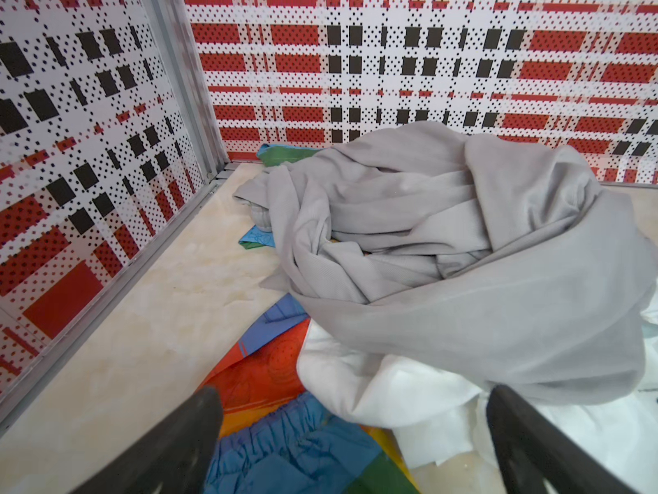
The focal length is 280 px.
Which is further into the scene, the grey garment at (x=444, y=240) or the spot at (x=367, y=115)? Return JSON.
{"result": "spot at (x=367, y=115)"}
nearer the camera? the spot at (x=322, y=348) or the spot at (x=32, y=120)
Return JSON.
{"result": "spot at (x=322, y=348)"}
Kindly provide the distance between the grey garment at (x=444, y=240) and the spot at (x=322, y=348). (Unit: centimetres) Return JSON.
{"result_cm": 10.4}
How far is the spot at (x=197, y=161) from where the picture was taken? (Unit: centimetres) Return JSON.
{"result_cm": 50.2}
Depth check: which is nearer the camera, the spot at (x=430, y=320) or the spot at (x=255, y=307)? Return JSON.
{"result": "spot at (x=430, y=320)"}
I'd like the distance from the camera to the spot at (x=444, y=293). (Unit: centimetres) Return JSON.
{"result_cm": 14.1}
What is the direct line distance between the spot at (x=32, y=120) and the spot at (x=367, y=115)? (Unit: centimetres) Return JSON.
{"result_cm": 39.0}
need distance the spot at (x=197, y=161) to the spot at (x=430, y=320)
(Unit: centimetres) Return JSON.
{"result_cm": 48.8}
